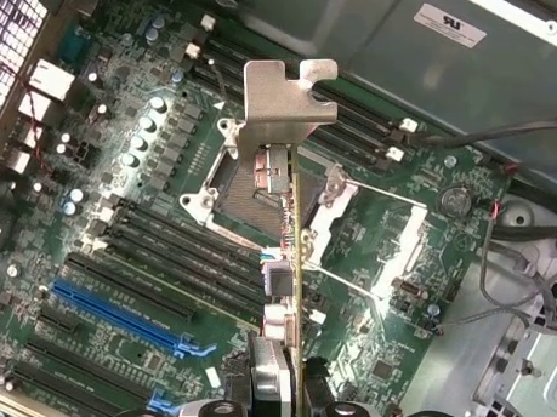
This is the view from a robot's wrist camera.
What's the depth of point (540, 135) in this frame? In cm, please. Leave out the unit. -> 27.2
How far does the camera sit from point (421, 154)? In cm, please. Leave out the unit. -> 32.9
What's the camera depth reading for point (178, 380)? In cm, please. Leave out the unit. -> 30.9
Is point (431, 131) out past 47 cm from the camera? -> Nope
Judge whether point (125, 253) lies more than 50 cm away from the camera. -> Nope
